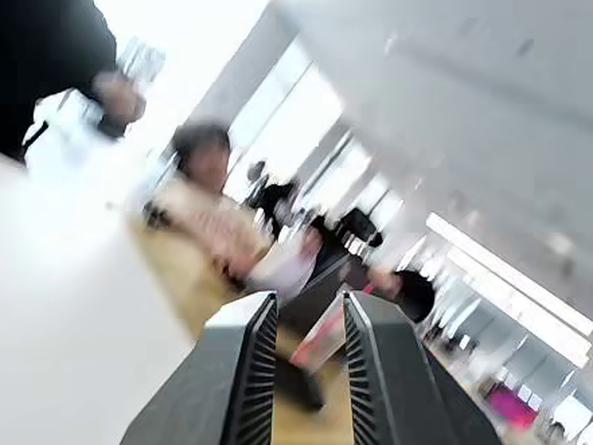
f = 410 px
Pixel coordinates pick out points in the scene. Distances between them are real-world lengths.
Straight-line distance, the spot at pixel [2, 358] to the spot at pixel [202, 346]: 32.3 centimetres.
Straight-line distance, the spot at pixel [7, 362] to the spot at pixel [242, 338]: 32.8 centimetres.
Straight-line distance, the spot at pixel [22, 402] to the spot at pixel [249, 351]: 30.7 centimetres.
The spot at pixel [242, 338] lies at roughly 7.0 centimetres from the camera.
